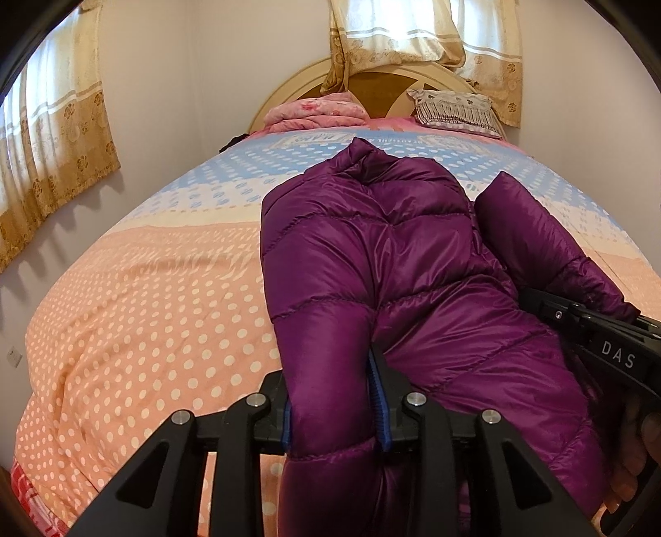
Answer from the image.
Of the headboard at (289, 83) and the bed at (145, 298), the one nearer the lens is the bed.
The depth of the surface at (284, 86) exceeds that of the pink blanket at (318, 110) by 0.276 m.
Ranking the surface at (374, 395) and the pillow at (455, 108) by depth, the farther comes out as the pillow at (455, 108).
From the look of it, the surface at (442, 320) is 0.112 m from the camera.
In this image, the depth of the surface at (341, 464) is roughly 0.071 m.
The z-distance from the camera to the surface at (299, 153) is 0.698 m.
